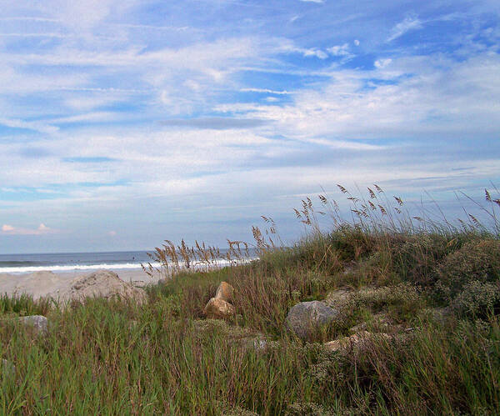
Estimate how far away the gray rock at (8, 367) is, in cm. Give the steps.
Opposite edges: (6, 359), (6, 374)
Actual span ~ 12.9 cm
Span in pixels = 374 - 359 = 15 px
Focal length ~ 430 px
Distance from the camera = focal length * actual span / span in pixels = 430 * 12.9 / 15 = 369.8 cm
